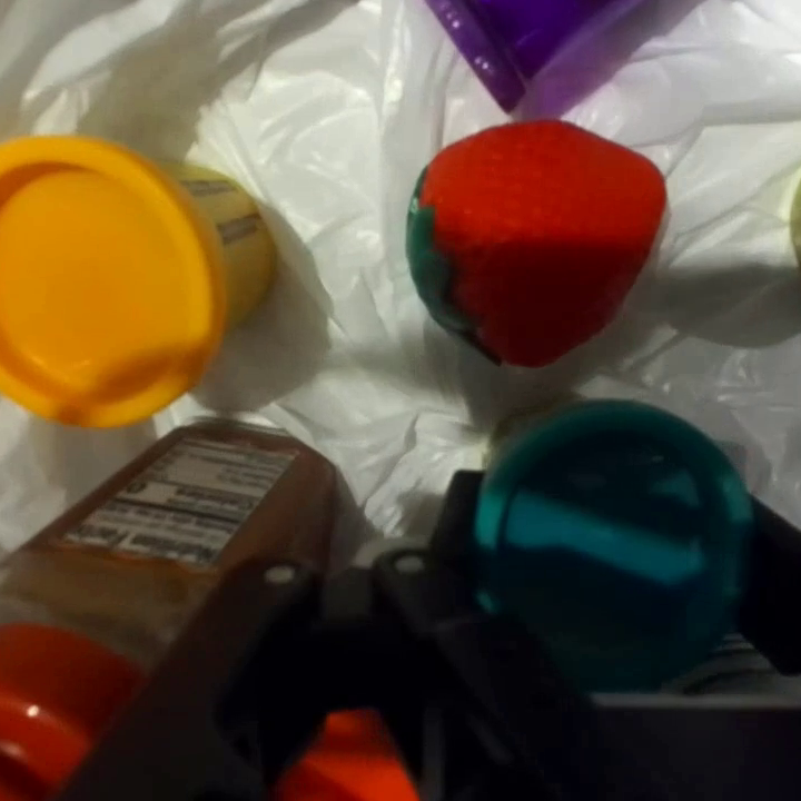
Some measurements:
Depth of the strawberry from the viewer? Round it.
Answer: Estimated at 14 centimeters.
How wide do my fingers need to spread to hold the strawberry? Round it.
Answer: Maybe 4 centimeters.
